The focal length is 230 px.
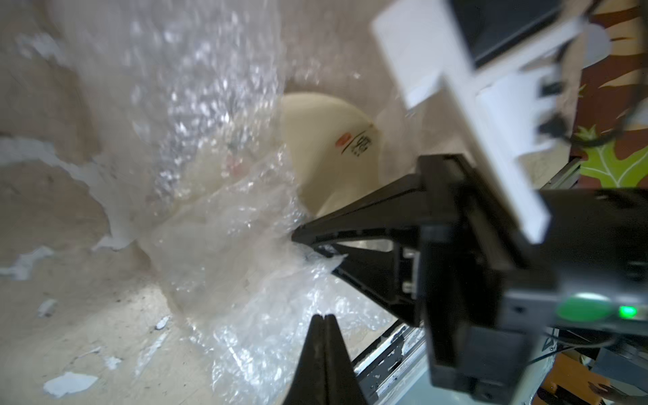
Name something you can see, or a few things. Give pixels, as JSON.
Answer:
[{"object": "wrap", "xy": [228, 242]}, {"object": "cream plate", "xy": [325, 147]}]

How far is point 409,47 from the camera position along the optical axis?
2.84 inches

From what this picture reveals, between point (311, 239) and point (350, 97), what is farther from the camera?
point (350, 97)

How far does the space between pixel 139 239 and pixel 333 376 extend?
0.352 ft

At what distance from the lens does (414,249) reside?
0.099m

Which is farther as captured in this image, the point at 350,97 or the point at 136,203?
the point at 350,97

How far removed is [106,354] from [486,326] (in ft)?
0.553

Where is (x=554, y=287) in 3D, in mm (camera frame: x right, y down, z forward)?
(64, 23, 62)

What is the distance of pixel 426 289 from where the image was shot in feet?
0.337

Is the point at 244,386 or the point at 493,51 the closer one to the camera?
the point at 493,51

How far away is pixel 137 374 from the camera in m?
0.121

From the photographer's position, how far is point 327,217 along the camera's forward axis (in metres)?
0.129

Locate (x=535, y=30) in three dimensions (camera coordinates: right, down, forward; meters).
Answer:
(0.060, -0.044, 0.063)

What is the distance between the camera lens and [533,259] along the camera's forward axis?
0.227 ft

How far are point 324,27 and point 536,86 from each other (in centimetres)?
11.2

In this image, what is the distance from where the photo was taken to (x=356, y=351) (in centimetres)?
21.0

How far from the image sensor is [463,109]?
0.075m

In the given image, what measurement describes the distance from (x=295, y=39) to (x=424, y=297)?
0.144 meters
